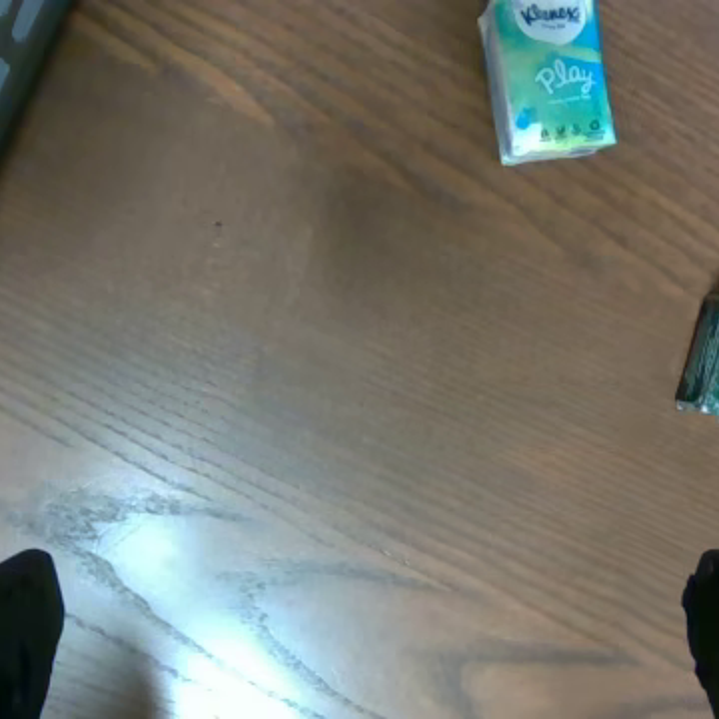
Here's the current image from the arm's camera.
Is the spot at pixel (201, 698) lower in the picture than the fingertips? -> Yes.
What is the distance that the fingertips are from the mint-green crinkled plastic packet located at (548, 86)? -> ~27.3cm.
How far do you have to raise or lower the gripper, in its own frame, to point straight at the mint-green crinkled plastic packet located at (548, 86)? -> Up: 5.5cm.
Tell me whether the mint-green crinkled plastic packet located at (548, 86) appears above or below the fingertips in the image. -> Above.
